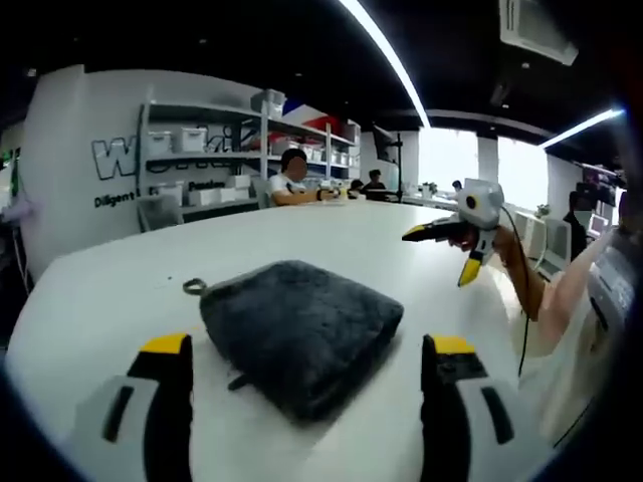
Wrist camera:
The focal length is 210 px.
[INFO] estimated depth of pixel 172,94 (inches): 66.8
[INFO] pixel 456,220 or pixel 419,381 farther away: pixel 456,220
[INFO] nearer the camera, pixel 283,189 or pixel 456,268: pixel 456,268
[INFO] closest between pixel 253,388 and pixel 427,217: pixel 253,388
